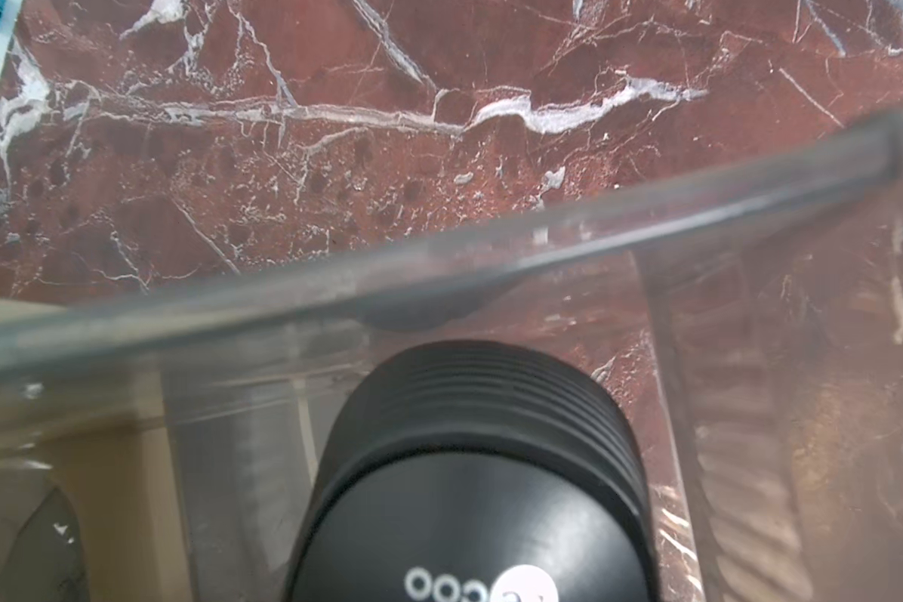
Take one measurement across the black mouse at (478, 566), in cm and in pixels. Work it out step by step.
True size: about 5.8 cm
Edges: (289, 566), (657, 566)
Size in pixels = 657 - 289 = 368 px
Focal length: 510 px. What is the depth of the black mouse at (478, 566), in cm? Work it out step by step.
Depth = focal length * true size / size in pixels = 510 * 5.8 / 368 = 8.0 cm
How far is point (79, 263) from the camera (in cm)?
29.5
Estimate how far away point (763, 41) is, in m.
0.244
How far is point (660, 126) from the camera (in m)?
0.250
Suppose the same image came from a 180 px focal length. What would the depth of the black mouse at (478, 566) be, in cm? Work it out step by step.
Depth = focal length * true size / size in pixels = 180 * 5.8 / 368 = 2.8 cm
